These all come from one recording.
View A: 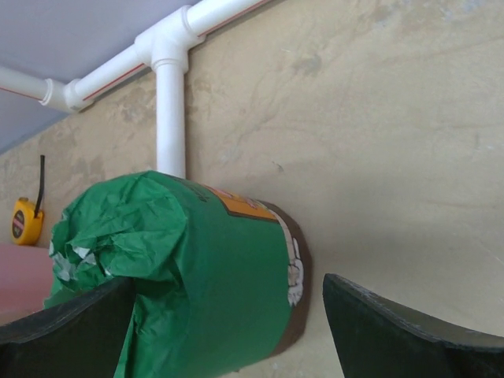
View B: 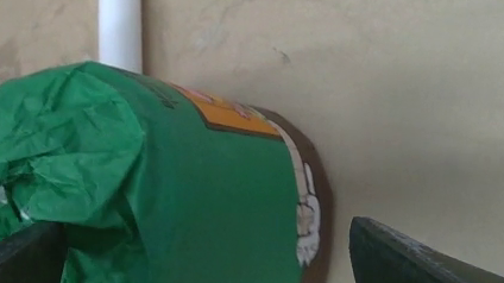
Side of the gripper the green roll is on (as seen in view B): left
